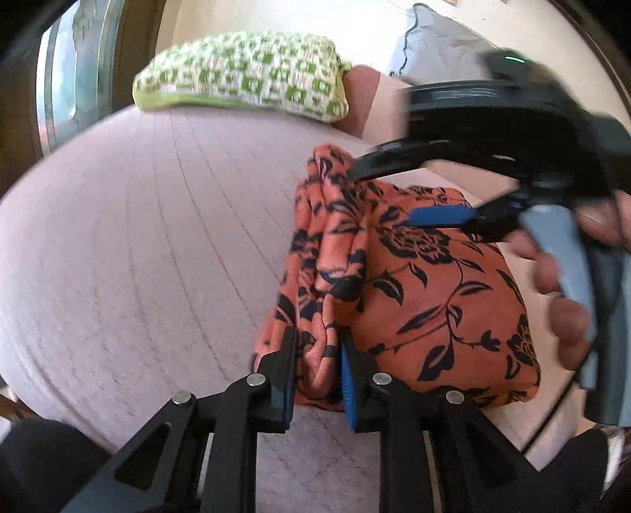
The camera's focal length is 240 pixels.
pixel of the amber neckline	Amber neckline not visible.
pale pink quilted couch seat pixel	(138, 245)
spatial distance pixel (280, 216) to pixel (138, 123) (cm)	39.5
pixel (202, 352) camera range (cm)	12.1
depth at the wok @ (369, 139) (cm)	Not in frame.
